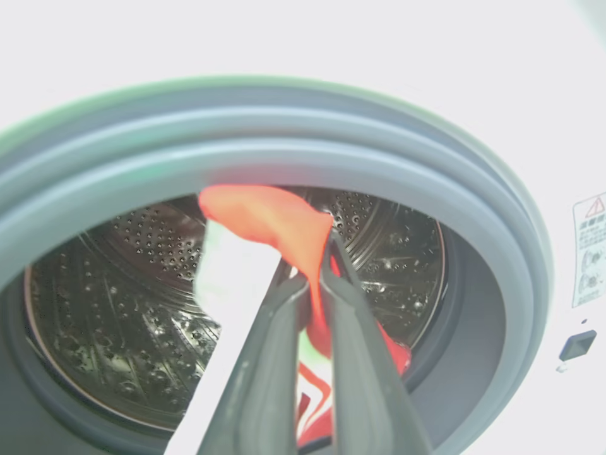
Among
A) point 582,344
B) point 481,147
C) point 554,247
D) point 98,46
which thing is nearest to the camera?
point 98,46

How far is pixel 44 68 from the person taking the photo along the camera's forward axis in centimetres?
9.2

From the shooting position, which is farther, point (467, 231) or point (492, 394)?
point (492, 394)

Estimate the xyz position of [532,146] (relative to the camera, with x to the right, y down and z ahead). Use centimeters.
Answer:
(9.4, -3.3, 12.0)

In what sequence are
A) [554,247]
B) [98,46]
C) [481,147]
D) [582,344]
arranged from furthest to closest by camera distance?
[582,344], [554,247], [481,147], [98,46]

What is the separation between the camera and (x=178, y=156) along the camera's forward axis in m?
0.104

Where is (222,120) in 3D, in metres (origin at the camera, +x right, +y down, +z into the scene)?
(-0.026, -0.035, 0.102)

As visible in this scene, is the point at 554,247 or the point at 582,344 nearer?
the point at 554,247

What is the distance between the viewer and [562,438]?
0.243 m

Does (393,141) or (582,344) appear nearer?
(393,141)

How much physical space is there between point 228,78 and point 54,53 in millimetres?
50

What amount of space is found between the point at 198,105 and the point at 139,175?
0.030 meters

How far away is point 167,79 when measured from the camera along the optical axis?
9.7cm

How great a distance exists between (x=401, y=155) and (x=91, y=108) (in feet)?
0.346

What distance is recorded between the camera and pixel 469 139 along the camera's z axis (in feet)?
0.382

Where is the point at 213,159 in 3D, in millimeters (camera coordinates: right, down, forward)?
(-30, -23, 106)

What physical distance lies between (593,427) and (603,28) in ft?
0.966

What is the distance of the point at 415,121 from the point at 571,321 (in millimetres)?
174

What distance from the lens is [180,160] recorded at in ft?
0.343

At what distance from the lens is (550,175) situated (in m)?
0.128

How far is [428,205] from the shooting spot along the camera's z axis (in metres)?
0.126

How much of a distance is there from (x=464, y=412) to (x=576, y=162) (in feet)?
0.692

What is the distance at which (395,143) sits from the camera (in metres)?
0.112
